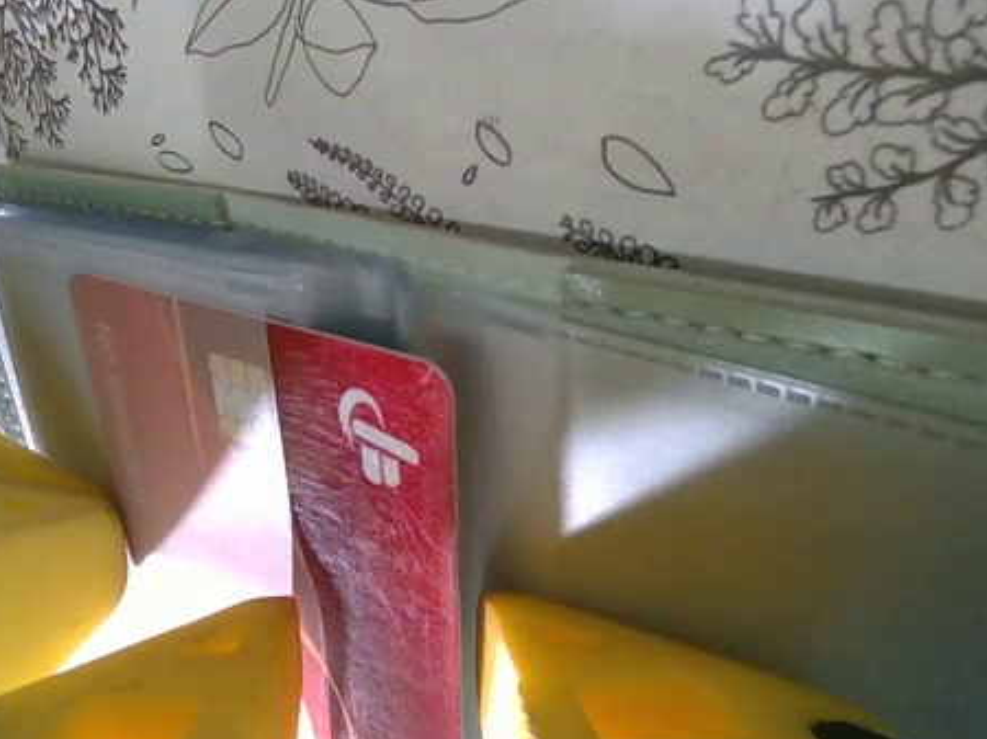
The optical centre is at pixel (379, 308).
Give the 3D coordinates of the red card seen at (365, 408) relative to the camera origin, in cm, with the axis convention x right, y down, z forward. (-0.1, 1.0, 8.6)
